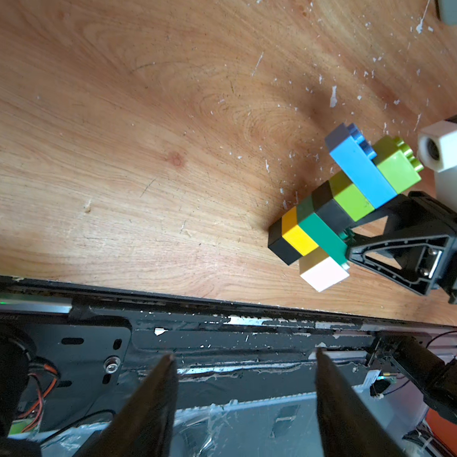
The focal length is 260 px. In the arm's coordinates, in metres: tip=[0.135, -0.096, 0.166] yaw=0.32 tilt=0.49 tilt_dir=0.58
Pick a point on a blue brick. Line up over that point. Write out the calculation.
Blue brick: pixel (353, 153)
Going straight down, the gripper lands at: (161, 227)
Offset right in the picture: about 0.128 m
Offset up in the picture: about 0.059 m
Picture right, in the arm's axes = (cos(yaw), sin(yaw)) = (cos(0.32), sin(0.32)) = (0.949, 0.315)
Picture up, in the arm's axes = (-sin(yaw), cos(yaw)) = (-0.315, 0.949)
Move = offset right * picture right + offset up * picture up = 0.128 * (0.949, 0.315) + 0.059 * (-0.315, 0.949) = (0.103, 0.096) m
Goal = tip + move = (0.135, -0.096) + (0.103, 0.096) = (0.238, 0.000) m
Length of the move = sqrt(0.103^2 + 0.096^2) = 0.141 m
Lined up already (within 0.02 m)? 0.141 >= 0.02, so no
